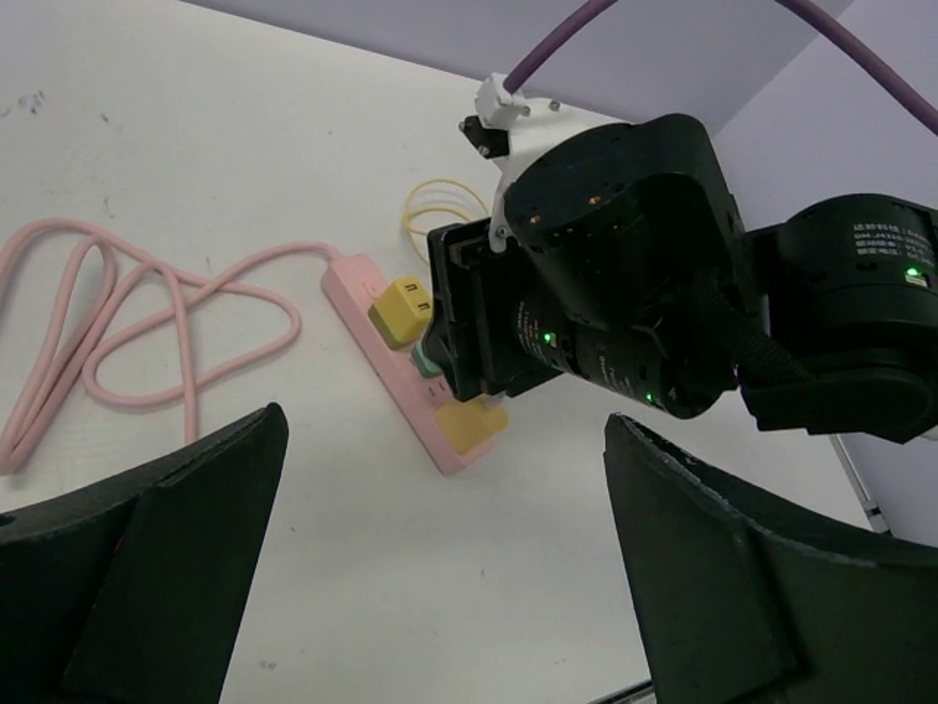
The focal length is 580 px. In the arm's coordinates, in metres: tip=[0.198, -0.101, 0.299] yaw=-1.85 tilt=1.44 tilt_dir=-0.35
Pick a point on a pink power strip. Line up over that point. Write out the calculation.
Pink power strip: at (353, 282)
Spot straight below the gripper: (254, 587)
Error right in the picture ≈ 0.028 m
Error up in the picture ≈ 0.234 m
Picture right, in the arm's axes = (cos(yaw), sin(yaw)) = (cos(-1.85), sin(-1.85)) = (-0.276, -0.961)
Picture up, in the arm's axes = (-sin(yaw), cos(yaw)) = (0.961, -0.276)
Move = error right × picture right + error up × picture up = 0.028 × (-0.276, -0.961) + 0.234 × (0.961, -0.276) = (0.217, -0.091) m
New position = tip + move = (0.198, -0.101) + (0.217, -0.091) = (0.415, -0.192) m
Distance to move = √(0.217² + (-0.091)²) = 0.235 m
Lined up to begin with (within 0.02 m)? 0.235 ≥ 0.02, so no
